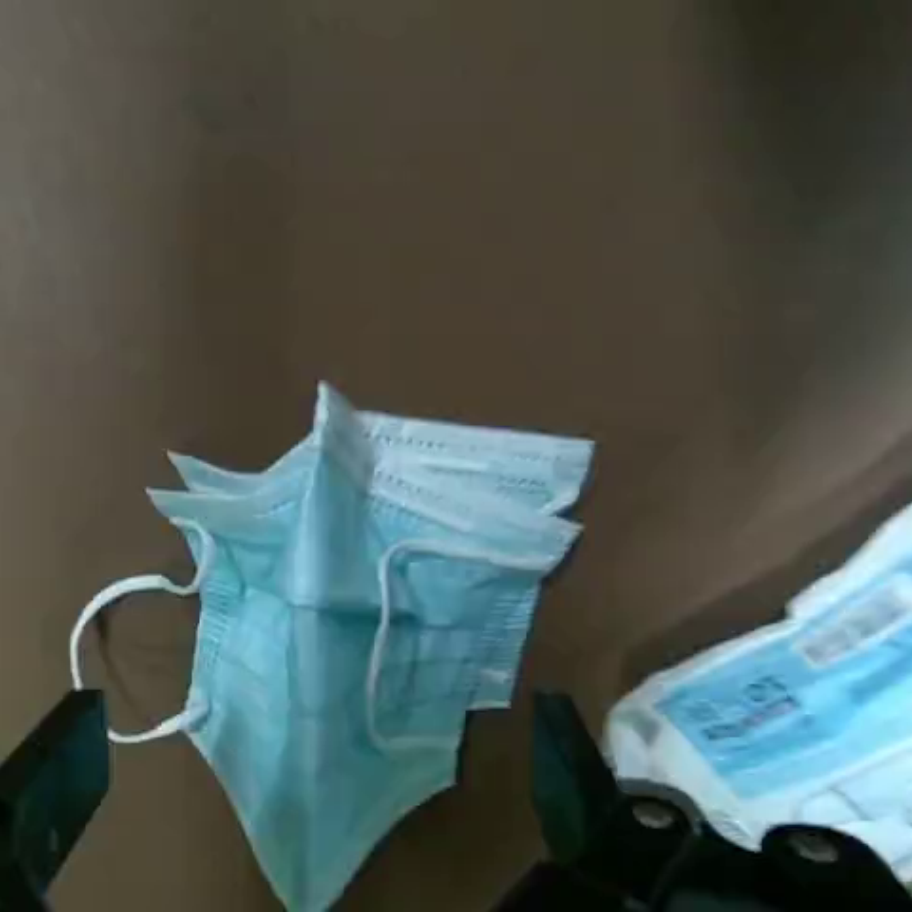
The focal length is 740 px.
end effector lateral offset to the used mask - right: 5mm
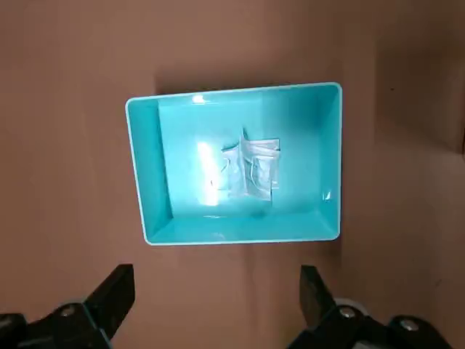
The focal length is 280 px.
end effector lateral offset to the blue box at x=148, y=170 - left: 145mm
